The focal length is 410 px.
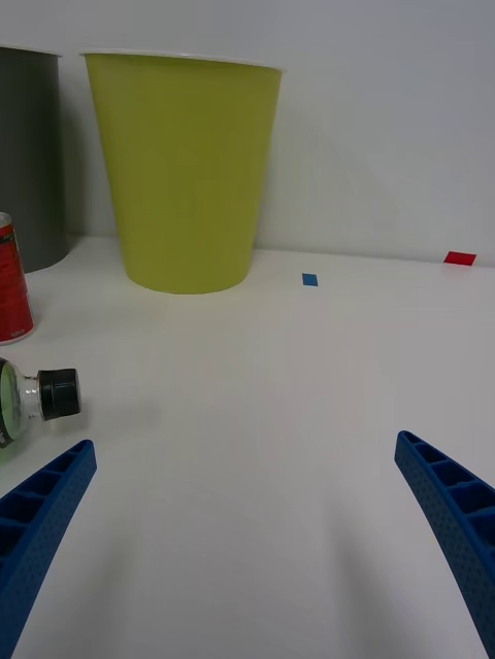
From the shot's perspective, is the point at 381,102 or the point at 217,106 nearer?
the point at 217,106

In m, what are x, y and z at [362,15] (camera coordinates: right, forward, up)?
(0.133, 0.458, 0.361)

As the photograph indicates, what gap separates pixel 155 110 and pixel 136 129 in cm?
2.7

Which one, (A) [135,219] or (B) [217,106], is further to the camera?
(A) [135,219]

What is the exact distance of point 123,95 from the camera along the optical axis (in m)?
0.351

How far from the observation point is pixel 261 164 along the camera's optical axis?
435 millimetres

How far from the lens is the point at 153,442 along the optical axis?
27.6cm

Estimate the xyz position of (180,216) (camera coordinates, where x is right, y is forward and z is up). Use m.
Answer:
(-0.066, 0.412, 0.116)

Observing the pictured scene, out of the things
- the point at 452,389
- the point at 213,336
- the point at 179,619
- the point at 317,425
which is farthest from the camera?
the point at 213,336

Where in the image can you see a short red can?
(11, 279)

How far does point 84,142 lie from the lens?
0.533m

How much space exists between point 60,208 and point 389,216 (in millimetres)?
449

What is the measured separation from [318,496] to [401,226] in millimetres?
470

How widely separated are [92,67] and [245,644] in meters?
0.444

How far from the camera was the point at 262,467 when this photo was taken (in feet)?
0.867

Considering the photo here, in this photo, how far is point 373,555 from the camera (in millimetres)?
219

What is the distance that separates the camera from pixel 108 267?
0.517 metres

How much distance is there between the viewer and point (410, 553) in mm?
221

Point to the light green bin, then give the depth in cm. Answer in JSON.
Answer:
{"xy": [186, 170], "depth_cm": 38.4}

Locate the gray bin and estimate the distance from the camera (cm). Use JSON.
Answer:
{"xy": [30, 155], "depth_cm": 42.7}
